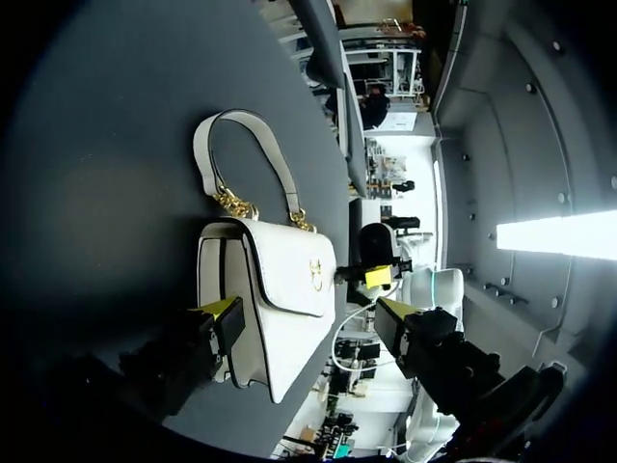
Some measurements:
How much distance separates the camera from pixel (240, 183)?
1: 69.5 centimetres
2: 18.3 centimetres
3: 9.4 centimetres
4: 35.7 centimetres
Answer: 2
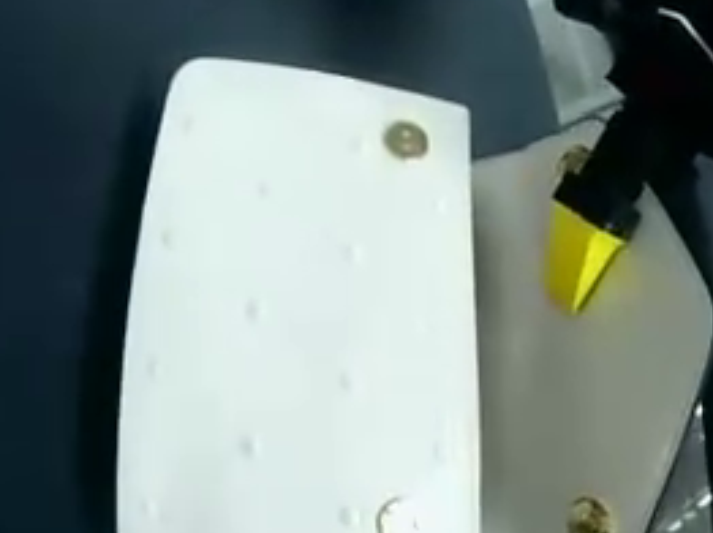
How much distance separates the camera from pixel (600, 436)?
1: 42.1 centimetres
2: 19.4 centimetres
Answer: 2
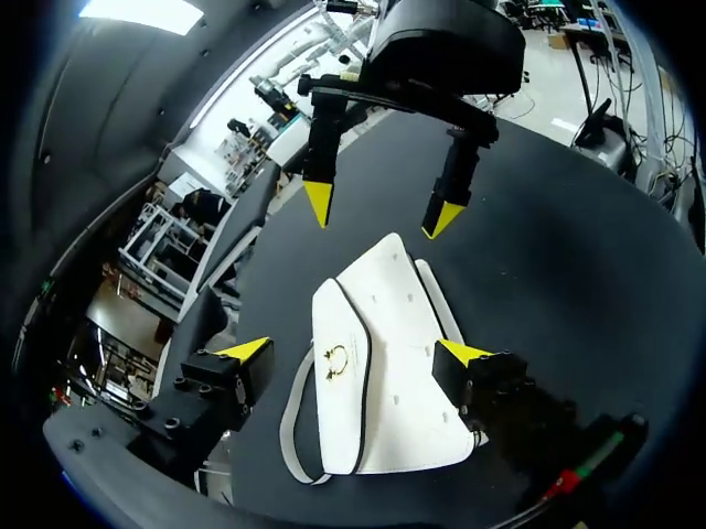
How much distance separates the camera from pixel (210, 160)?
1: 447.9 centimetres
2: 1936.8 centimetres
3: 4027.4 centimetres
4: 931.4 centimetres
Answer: 1
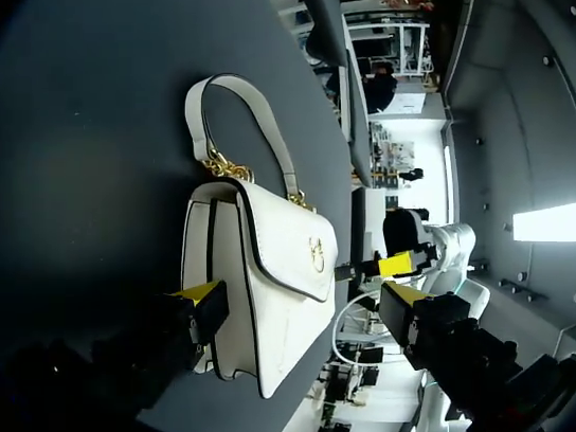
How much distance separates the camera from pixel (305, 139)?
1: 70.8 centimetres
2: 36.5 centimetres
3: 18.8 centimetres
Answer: 2
